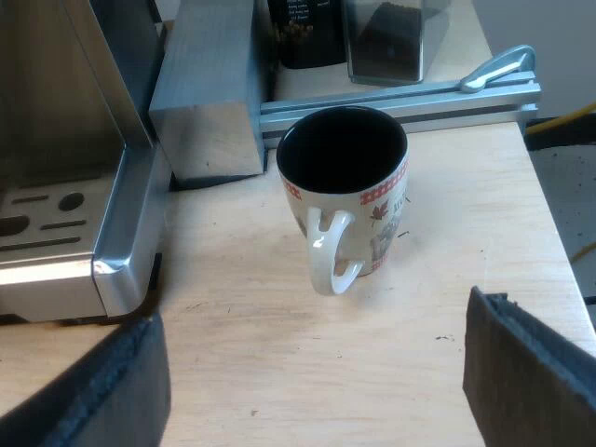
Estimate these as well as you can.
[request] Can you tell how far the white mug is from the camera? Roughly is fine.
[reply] 0.33m.
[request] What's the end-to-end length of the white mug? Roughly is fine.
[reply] 0.12m.
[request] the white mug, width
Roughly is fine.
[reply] 0.08m.
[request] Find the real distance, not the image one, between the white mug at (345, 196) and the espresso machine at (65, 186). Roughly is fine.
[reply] 0.24m.
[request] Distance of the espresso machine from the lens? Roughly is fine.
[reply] 0.44m.
